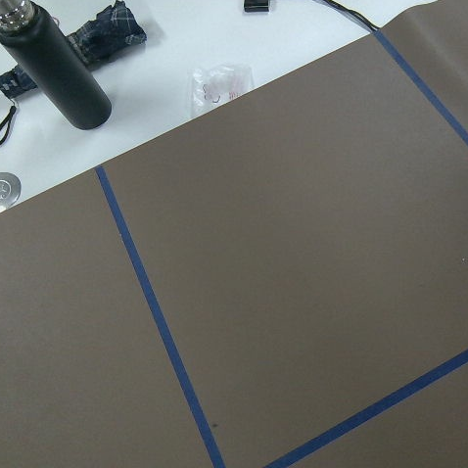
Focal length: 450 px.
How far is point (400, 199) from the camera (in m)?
0.513
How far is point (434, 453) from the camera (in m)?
0.415
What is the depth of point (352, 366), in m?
0.450
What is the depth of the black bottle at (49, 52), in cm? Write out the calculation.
Physical span ~ 6.7 cm
Edges: (25, 70), (66, 41)
Apparent span = sqrt((66 - 25)**2 + (70 - 41)**2) = 50 px
Depth = focal length * physical span / apparent span = 450 * 6.7 / 50 = 60.3 cm
